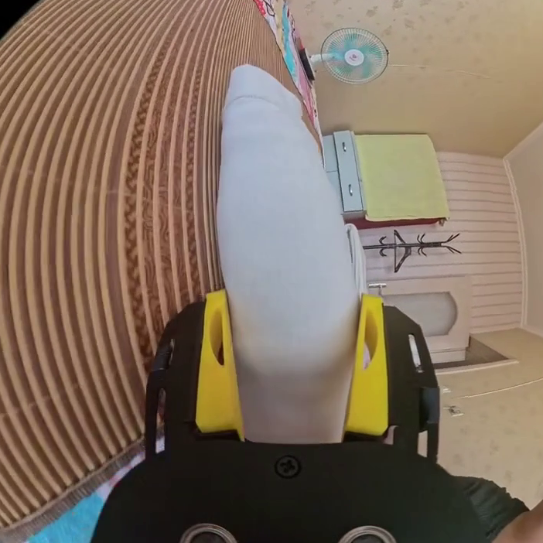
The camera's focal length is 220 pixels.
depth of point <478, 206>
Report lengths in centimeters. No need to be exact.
200 cm
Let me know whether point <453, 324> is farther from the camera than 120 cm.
Yes
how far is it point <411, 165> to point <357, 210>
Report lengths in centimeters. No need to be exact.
89 cm
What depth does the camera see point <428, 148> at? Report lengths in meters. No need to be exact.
1.91 m
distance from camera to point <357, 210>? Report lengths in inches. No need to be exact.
80 in
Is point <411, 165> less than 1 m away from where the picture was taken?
No
